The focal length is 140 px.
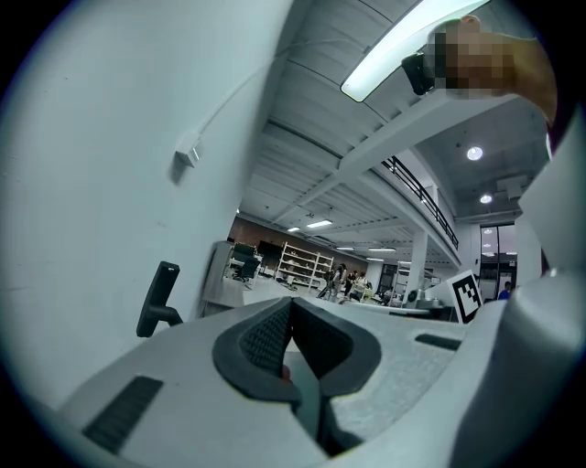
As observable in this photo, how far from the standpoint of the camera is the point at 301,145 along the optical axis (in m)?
1.429

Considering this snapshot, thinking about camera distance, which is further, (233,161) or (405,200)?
(405,200)

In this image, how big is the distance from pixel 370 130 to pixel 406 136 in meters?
0.372

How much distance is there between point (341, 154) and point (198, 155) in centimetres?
163.1

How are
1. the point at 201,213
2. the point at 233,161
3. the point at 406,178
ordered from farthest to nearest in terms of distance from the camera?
the point at 406,178 → the point at 233,161 → the point at 201,213

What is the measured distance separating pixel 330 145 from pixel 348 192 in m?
1.046

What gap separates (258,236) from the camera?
419.6cm

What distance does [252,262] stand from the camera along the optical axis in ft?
11.595

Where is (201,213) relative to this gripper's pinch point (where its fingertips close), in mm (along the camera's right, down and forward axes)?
(-520, -157, 574)

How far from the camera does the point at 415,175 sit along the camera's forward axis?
2.447 metres

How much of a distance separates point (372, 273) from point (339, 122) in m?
5.001

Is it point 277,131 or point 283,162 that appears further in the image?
point 283,162

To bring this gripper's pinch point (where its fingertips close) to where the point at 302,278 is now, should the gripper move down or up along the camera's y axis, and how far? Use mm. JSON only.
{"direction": "down", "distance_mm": 1499}

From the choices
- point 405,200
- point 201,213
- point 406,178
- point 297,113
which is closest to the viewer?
point 201,213

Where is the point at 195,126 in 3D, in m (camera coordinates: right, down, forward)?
(-0.299, -0.322, 0.305)

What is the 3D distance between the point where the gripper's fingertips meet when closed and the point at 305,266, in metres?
4.483

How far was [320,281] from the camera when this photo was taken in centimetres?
442.6

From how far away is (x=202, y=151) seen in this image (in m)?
0.360

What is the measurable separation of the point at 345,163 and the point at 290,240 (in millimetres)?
3258

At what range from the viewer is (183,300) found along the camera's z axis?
0.697m

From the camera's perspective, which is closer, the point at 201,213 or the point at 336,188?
the point at 201,213

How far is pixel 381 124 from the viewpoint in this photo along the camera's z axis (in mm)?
960

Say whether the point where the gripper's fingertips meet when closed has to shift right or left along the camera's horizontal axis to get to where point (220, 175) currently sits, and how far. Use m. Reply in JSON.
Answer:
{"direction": "left", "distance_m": 0.458}

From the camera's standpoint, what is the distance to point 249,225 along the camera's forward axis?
13.524ft

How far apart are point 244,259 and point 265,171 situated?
2359mm

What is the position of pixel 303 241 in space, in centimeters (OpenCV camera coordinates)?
(32.3, 32.8, 456.3)

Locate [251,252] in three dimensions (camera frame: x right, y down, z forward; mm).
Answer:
(-1174, 577, 3695)
